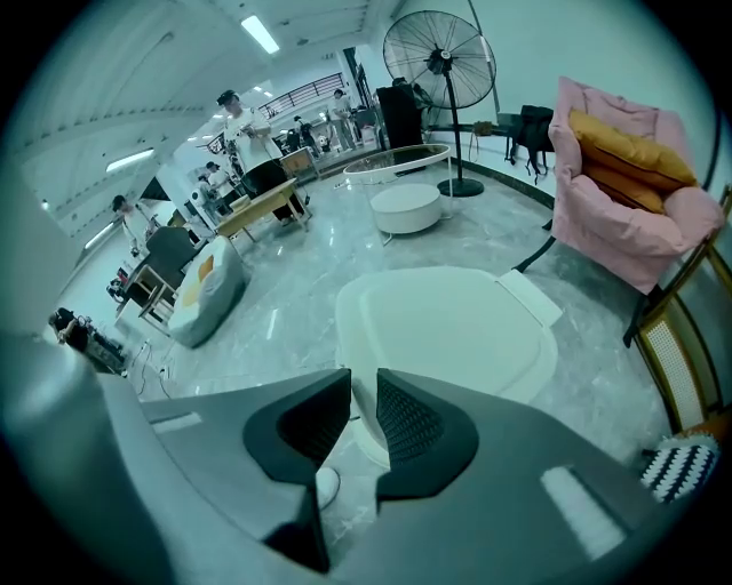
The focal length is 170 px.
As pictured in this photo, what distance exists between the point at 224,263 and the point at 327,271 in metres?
0.763

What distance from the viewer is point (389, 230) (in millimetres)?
1000

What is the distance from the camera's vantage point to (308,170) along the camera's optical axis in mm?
3460

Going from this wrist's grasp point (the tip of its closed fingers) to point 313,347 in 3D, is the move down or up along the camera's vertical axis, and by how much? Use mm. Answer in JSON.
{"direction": "down", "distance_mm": 229}

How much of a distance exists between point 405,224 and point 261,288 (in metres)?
1.084

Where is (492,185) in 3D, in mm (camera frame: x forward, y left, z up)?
(1238, -1168, 900)

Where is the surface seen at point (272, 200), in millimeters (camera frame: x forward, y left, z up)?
(1290, 799, 714)

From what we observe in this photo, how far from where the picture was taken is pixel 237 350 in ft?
2.658

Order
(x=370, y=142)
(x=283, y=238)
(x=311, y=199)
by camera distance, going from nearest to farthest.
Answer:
(x=283, y=238) < (x=311, y=199) < (x=370, y=142)

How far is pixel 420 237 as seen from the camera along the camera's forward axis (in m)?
1.001

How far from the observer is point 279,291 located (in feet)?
3.463

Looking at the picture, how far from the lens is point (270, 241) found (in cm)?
174.1

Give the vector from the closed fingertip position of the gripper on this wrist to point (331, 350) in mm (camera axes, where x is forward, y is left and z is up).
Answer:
(567, 135, -225)

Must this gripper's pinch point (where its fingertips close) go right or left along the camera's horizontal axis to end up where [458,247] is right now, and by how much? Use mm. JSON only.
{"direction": "right", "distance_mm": 505}

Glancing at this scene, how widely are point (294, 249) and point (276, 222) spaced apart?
1192mm

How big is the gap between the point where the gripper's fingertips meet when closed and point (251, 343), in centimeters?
99.3

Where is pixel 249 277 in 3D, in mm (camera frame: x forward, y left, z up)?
(1340, 1016, 54)

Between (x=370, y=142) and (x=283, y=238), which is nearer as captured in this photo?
(x=283, y=238)

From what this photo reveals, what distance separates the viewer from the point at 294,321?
842 millimetres

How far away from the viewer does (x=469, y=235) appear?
88.2cm

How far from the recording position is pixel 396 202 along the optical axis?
0.959 metres

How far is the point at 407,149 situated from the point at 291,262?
3.863 ft

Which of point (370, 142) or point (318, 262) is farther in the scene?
point (370, 142)

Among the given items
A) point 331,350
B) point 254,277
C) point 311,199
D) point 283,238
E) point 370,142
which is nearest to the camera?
point 331,350

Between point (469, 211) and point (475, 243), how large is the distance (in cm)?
38.2

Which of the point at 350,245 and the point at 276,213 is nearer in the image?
the point at 350,245

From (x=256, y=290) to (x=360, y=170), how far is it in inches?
42.52
